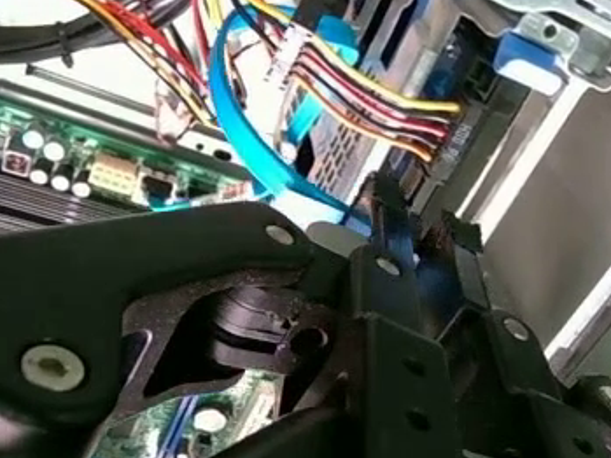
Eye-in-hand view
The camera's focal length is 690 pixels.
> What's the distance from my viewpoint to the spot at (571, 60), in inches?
approximately 7.1 inches
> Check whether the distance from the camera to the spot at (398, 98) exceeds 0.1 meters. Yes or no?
yes
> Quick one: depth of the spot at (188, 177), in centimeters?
approximately 35.0 centimeters
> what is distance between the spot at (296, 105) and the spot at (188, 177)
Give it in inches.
approximately 3.6 inches
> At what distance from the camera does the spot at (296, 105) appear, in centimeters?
approximately 28.0 centimeters
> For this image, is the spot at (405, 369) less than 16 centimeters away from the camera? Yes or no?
yes
